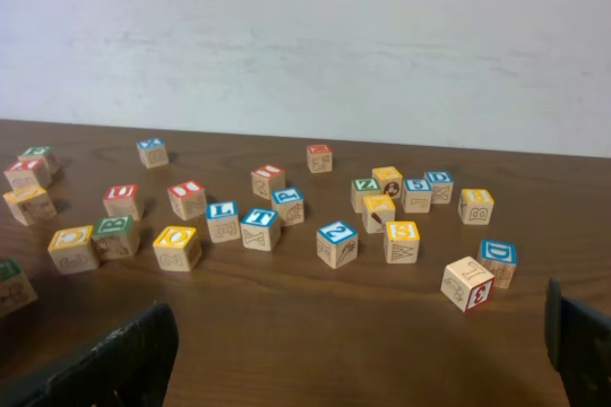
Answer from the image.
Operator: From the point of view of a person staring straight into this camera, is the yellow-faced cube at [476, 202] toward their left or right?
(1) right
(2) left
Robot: 2
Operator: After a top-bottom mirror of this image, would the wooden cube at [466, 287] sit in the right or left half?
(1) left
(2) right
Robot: 2
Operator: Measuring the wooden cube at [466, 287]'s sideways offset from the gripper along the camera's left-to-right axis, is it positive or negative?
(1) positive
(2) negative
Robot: 1
